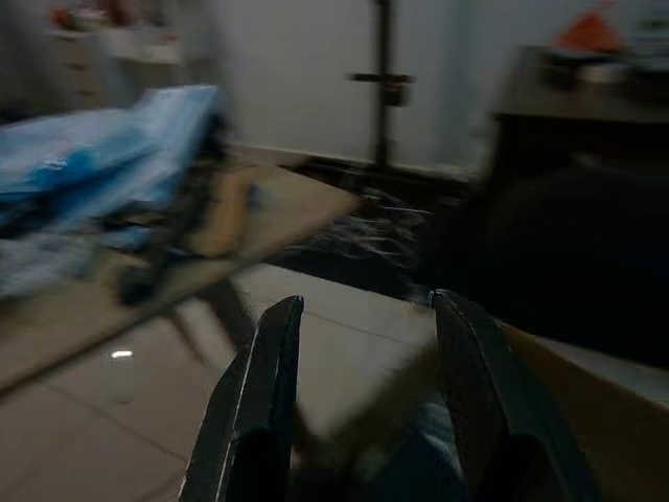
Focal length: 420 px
Input: Tell me the distance from the viewpoint to the spot at (174, 120). Reply in plain English.
Output: The spot at (174, 120) has a depth from the camera of 51.2 centimeters.
Input: Looking at this photo, is the spot at (395, 414) farther from the camera than the spot at (104, 314)? Answer yes or no.
Output: Yes
Input: How far into the scene is the spot at (218, 257), counting from the camera? Reply in plain English.
Output: The picture puts the spot at (218, 257) at a depth of 36.6 centimeters.
Input: Give the depth of the spot at (381, 440) relative to the camera. Reply in plain English.
Output: The estimated depth of the spot at (381, 440) from the camera is 43.5 centimeters.
Input: distance camera the spot at (172, 144)
Reply in plain English.
Output: The distance between the lens and the spot at (172, 144) is 48.6 centimeters.
Input: Depth estimate for the spot at (17, 264), please. Reply in plain English.
Output: Seen from the camera, the spot at (17, 264) lies at a depth of 36.1 centimeters.
